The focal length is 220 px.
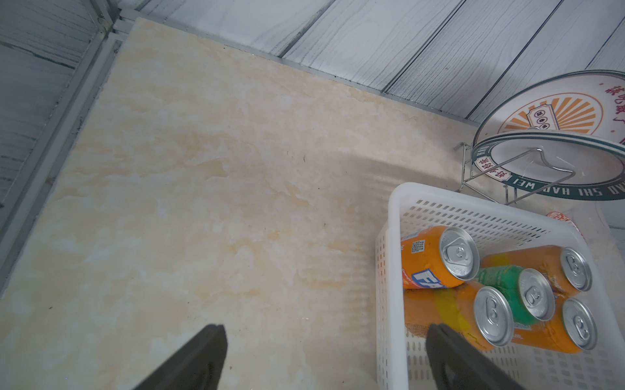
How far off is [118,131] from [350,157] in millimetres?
329

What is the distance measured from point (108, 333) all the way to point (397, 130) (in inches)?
19.71

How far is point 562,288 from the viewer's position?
0.889 feet

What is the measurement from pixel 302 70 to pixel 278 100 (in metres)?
0.092

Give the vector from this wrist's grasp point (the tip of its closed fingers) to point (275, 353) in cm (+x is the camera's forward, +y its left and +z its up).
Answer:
(15.9, 5.0, -11.3)

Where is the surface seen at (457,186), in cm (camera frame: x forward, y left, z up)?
(43.8, -27.9, 3.1)

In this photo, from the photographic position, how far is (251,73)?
0.374 meters

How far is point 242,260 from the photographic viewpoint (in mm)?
275

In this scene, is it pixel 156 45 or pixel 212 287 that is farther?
pixel 156 45

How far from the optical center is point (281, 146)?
13.58 inches

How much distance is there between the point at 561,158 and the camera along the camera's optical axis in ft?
1.010

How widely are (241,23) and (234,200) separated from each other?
291 millimetres

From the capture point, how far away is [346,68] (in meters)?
0.435

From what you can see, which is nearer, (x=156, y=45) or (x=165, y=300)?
(x=165, y=300)

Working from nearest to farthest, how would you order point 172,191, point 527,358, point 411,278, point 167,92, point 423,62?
point 411,278, point 172,191, point 167,92, point 527,358, point 423,62

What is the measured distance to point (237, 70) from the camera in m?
0.367

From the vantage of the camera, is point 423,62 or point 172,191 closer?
point 172,191

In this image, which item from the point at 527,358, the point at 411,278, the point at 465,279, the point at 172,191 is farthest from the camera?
the point at 527,358

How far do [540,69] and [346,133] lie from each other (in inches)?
16.07

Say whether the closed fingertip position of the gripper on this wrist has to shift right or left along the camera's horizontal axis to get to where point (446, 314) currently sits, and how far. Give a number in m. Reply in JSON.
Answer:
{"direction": "right", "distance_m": 0.137}

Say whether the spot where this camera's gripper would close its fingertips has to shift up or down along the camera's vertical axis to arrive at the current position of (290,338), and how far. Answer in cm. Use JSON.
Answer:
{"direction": "down", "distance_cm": 10.3}

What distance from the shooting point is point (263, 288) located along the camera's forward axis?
0.272m

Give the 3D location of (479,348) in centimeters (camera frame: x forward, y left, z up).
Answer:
(21.5, -15.9, -13.5)

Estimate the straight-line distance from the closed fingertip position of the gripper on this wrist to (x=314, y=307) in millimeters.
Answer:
203

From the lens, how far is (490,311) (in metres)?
0.222

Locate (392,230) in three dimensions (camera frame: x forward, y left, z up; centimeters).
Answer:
(23.3, -7.9, -2.8)

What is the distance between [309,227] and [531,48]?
0.507 metres
